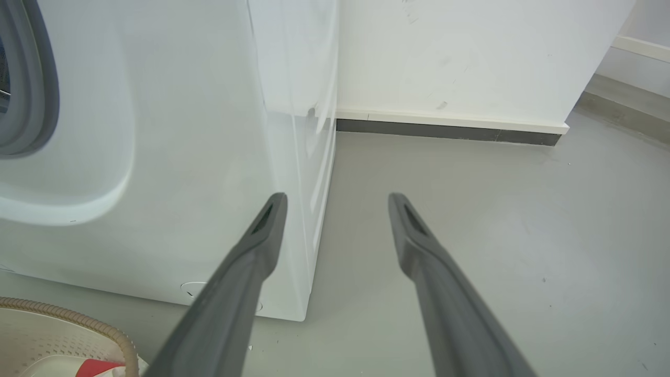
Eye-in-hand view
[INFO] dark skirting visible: Yes
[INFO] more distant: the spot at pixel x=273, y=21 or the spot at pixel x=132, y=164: The spot at pixel x=132, y=164
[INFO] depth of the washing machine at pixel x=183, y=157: 17.8 centimetres
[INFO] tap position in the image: Not in this picture
